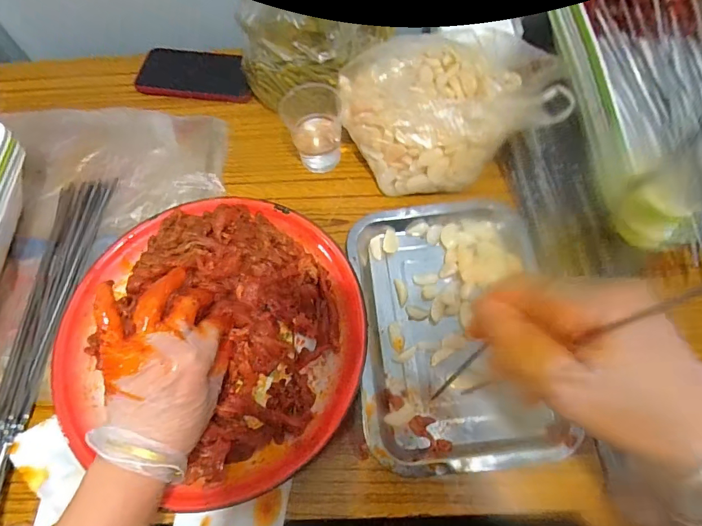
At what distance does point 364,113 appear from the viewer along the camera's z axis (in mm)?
431

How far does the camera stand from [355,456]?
364 mm

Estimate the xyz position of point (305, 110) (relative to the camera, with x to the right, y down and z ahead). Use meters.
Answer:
(-0.056, -0.185, 0.489)

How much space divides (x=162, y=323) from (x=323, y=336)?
0.497 ft

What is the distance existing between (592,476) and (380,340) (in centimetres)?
21.4

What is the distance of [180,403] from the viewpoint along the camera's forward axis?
0.939 ft

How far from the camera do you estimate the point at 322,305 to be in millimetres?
407

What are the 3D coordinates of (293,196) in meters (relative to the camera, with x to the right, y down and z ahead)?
(-0.068, -0.079, 0.480)

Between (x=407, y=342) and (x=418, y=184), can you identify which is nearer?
(x=407, y=342)

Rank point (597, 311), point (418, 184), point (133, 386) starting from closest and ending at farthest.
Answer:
point (597, 311) < point (133, 386) < point (418, 184)

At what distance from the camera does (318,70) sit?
0.478 m

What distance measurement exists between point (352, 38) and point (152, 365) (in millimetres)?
415

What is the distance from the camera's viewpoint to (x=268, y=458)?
1.172 ft

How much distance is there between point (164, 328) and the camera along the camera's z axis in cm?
29.9

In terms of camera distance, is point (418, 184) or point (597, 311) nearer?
point (597, 311)

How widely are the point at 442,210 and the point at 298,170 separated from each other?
0.600ft

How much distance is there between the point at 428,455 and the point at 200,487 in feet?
0.644

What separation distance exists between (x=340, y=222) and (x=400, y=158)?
0.097 meters

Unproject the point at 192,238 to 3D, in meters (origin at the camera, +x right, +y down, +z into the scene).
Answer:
(-0.151, -0.023, 0.384)

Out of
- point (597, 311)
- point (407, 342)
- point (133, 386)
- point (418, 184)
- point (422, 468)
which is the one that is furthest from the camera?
point (418, 184)

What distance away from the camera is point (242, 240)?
394mm

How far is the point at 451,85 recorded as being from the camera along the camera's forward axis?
47.5 centimetres

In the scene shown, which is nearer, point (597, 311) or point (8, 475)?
point (597, 311)
